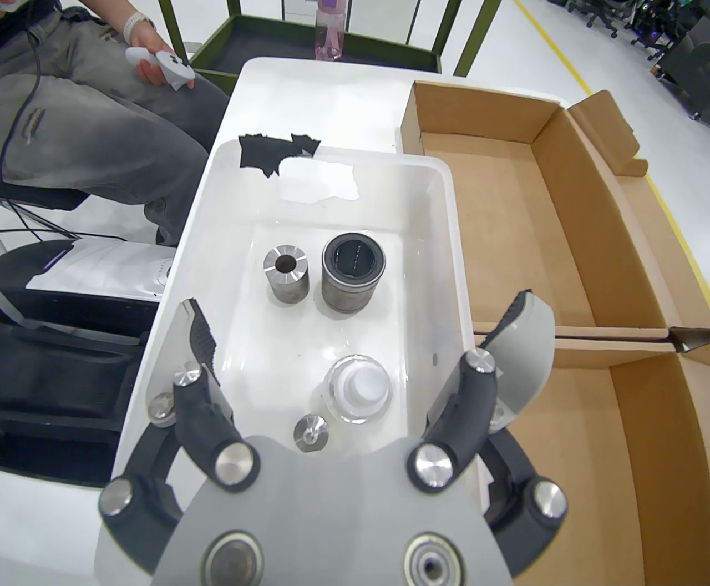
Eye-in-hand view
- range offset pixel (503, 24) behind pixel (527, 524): 202cm
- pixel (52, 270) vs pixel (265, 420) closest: Pixel (265, 420)
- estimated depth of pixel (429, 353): 22cm
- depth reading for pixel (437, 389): 19cm
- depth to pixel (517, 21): 215cm
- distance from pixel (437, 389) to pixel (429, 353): 3cm
